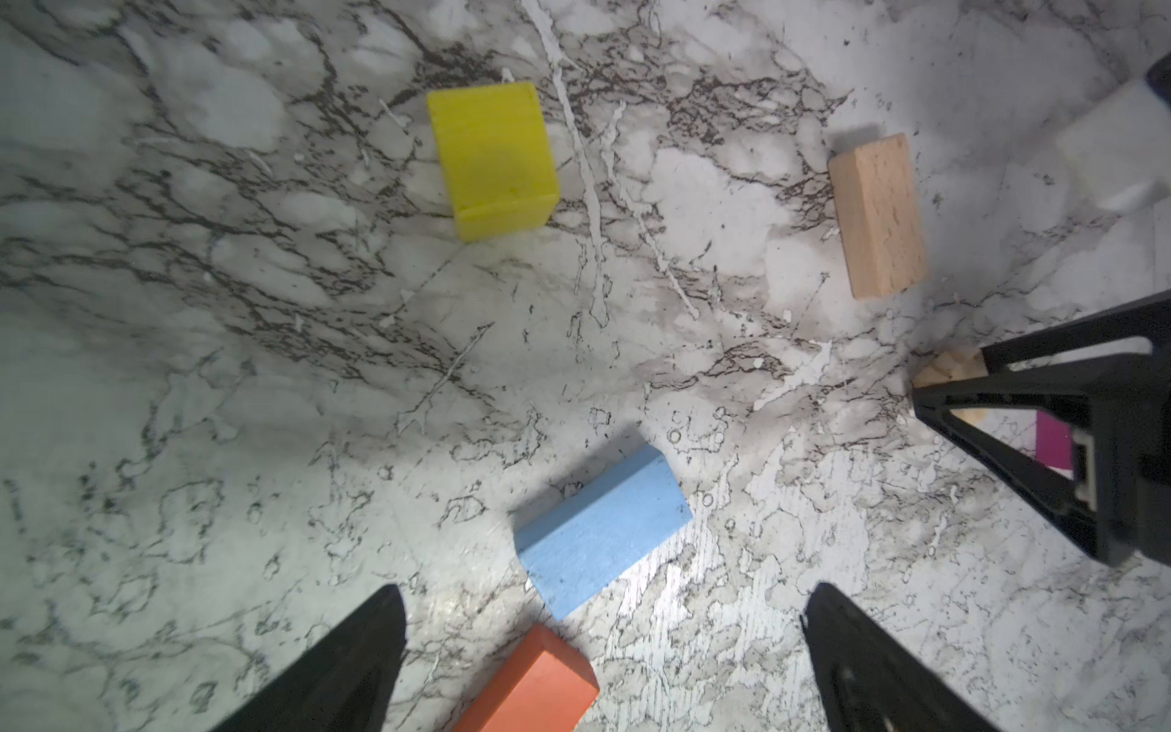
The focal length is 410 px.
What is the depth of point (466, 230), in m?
0.12
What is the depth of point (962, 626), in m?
0.23
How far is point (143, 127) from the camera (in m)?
0.11
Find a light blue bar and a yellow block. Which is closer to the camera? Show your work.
Light blue bar: pixel (602, 529), depth ≈ 14.4 cm
Yellow block: pixel (495, 160), depth ≈ 11.1 cm
Depths: 11.1 < 14.4
Answer: yellow block
